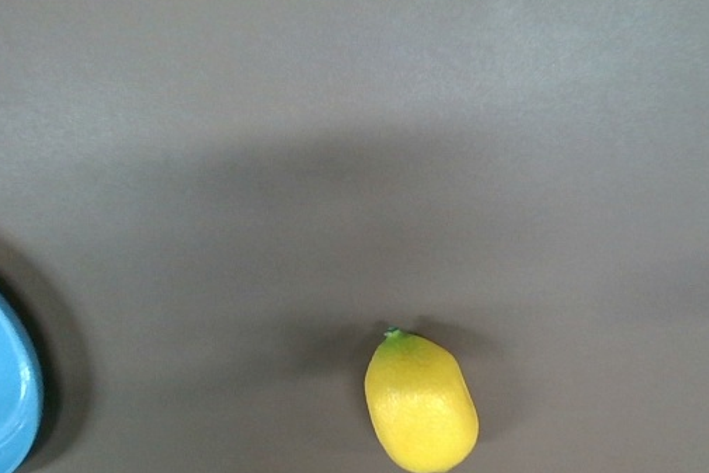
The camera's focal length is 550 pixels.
Which horizontal direction does the lemon take toward the blue plate seen at (11, 371) in this image, right or left? left
Is the width of the lemon under 4.1 cm? no
